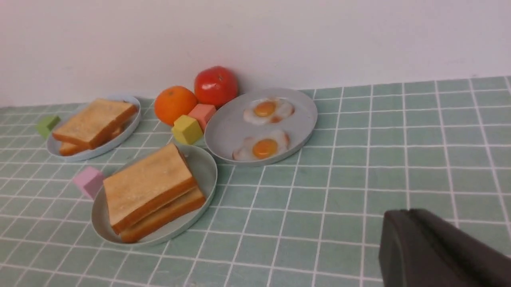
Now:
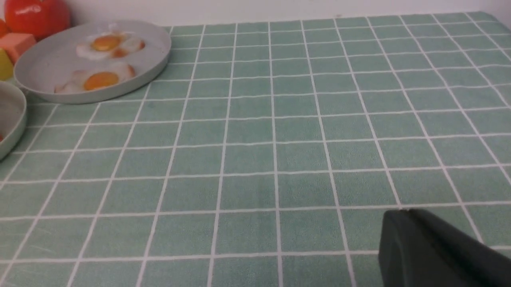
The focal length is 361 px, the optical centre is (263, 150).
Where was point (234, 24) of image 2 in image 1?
[370, 86]
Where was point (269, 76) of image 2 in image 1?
[403, 146]
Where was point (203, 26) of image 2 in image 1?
[341, 88]
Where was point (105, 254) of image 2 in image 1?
out of view
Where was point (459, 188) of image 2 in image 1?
out of view
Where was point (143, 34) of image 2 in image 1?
[292, 100]
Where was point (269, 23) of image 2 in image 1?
[403, 84]
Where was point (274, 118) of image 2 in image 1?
[409, 191]
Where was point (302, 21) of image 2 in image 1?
[436, 82]
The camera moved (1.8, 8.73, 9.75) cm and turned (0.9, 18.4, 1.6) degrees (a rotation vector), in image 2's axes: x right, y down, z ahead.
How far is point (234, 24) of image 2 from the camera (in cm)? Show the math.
Match in image 1: (370, 86)
Lens distortion: small
With the camera's turn undone = (370, 86) rotated by (-0.9, -18.4, -1.6) degrees = (249, 93)
Shift in y = 93 - 24 = 69 px
Pixels from centre = 93 - 150 = -57 px
Depth = (focal length * move down - pixels from centre * move ahead) / shift = (361 * 8.73 - (-57) * 9.75) / 69 = (3151.53 - (-555.75)) / 69 = 3707.28 / 69 = 53.7 cm
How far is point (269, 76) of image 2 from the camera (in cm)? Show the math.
Match in image 1: (403, 146)
Lens distortion: small
With the camera's turn undone = (403, 146) rotated by (-0.9, -18.4, -1.6) degrees = (281, 150)
Shift in y = 150 - 76 = 74 px
Pixels from centre = 150 - 150 = 0 px
Depth = (focal length * move down - pixels from centre * move ahead) / shift = (361 * 8.73 - 0 * 9.75) / 74 = (3151.53 - 0) / 74 = 3151.53 / 74 = 42.6 cm
